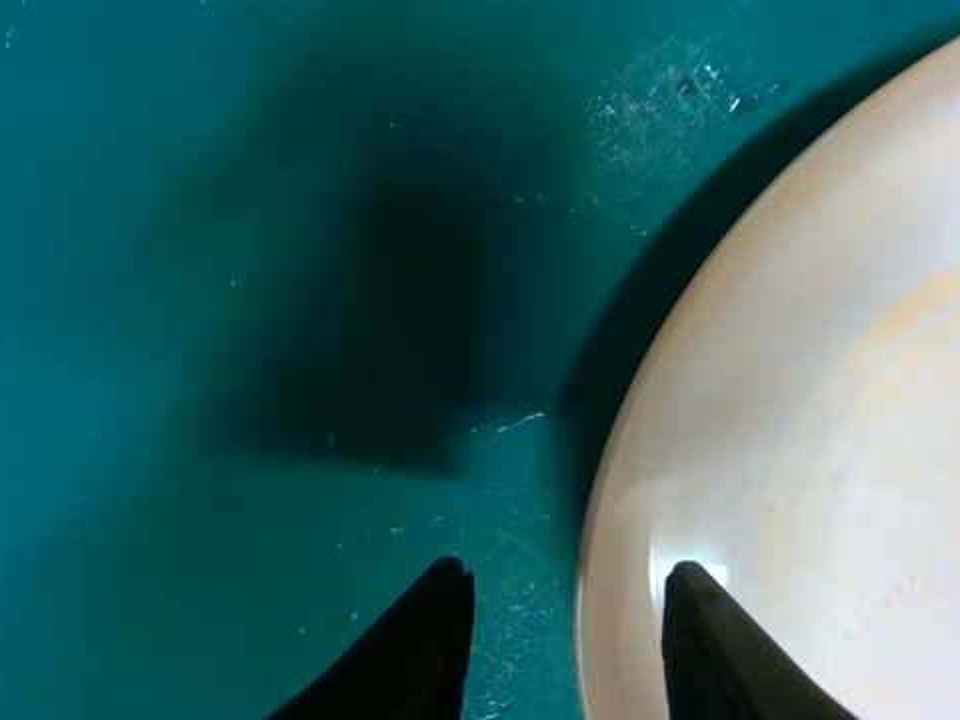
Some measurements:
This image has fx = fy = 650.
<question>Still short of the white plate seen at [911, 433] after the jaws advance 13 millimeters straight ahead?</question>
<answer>yes</answer>
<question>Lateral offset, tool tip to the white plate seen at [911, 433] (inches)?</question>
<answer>right: 2.5 inches</answer>
